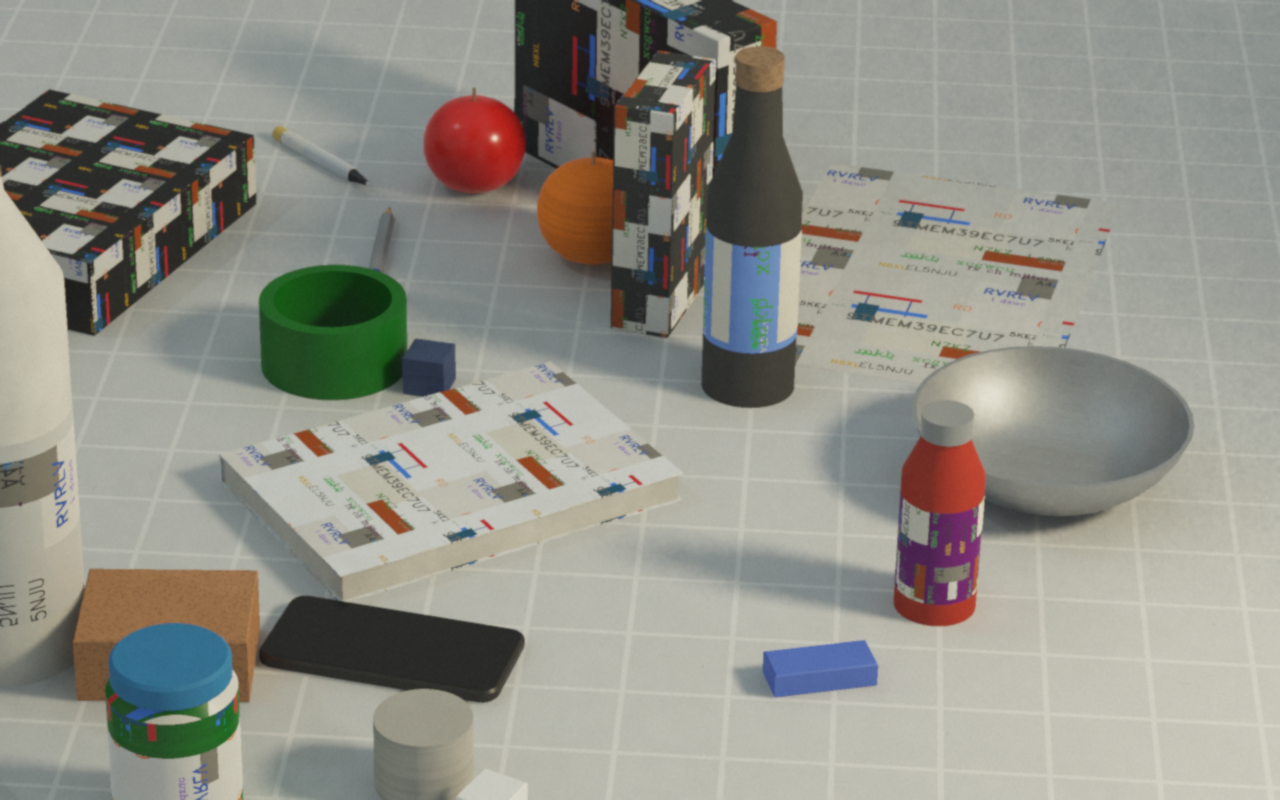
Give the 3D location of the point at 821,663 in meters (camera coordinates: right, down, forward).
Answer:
(0.102, 0.148, 2.057)

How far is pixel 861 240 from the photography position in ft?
8.329

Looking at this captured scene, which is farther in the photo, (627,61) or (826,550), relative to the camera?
(627,61)

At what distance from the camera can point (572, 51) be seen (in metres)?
2.567

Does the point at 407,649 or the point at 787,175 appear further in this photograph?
the point at 787,175

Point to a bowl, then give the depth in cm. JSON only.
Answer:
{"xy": [1064, 426], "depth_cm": 230.3}

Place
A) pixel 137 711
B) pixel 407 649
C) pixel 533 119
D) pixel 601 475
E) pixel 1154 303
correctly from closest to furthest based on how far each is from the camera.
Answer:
pixel 137 711 → pixel 407 649 → pixel 601 475 → pixel 1154 303 → pixel 533 119

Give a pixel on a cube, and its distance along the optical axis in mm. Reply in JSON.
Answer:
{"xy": [428, 367], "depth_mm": 2327}

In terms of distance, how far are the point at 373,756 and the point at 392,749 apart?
0.060 metres

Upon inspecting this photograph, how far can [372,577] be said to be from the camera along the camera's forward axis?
2.134 m

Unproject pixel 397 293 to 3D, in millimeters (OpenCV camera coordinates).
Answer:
(-156, -68, 2358)

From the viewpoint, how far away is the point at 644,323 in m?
2.411

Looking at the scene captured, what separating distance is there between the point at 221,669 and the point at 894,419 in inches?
23.31

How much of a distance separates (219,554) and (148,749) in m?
0.301

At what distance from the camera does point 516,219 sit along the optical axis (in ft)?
8.389

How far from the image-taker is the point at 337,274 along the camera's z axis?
7.822ft

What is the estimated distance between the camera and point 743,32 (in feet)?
8.057

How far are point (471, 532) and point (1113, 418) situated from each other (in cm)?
42.2

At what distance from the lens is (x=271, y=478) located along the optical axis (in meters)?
2.211
